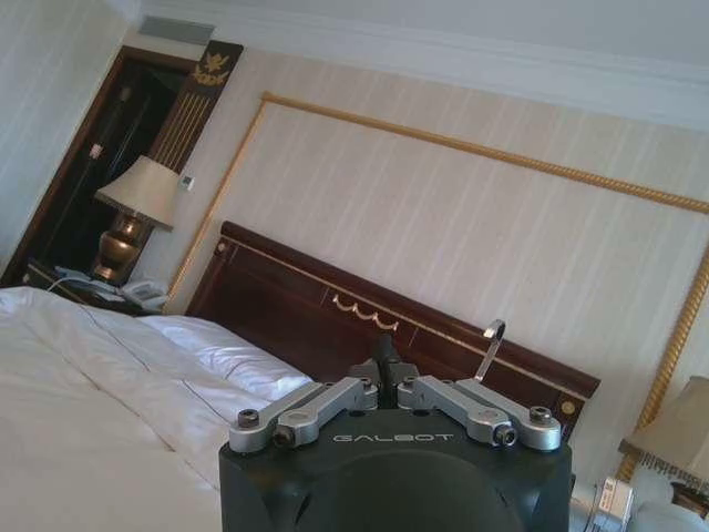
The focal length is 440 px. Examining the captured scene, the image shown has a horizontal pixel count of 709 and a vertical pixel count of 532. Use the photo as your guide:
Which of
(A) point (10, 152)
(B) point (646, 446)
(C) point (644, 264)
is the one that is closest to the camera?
(B) point (646, 446)

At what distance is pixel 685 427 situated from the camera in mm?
1291

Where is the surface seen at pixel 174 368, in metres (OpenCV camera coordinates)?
(-0.587, 0.312, 1.396)

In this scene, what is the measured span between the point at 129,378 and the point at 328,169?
153.7cm

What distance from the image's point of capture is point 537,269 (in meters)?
1.85

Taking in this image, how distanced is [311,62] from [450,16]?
85.2 centimetres

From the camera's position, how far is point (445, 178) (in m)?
2.10

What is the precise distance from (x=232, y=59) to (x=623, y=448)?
9.601ft

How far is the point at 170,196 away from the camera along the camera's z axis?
247.8 centimetres

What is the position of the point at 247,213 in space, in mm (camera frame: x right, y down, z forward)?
(-624, -332, 2487)

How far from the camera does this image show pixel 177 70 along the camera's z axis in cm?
302.6

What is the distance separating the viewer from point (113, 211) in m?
3.48

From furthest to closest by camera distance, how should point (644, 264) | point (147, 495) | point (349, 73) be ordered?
point (349, 73)
point (644, 264)
point (147, 495)

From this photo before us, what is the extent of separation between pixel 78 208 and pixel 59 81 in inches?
35.87

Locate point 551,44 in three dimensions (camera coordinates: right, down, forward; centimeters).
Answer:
(90.9, -106.3, 202.9)

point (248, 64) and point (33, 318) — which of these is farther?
point (248, 64)

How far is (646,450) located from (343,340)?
1.21 m

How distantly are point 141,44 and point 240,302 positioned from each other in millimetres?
2308

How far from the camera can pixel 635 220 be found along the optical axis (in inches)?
69.45

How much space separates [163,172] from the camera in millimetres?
2438

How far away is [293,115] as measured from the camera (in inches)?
99.91

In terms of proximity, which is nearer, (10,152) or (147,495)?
(147,495)

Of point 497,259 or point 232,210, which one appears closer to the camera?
point 497,259
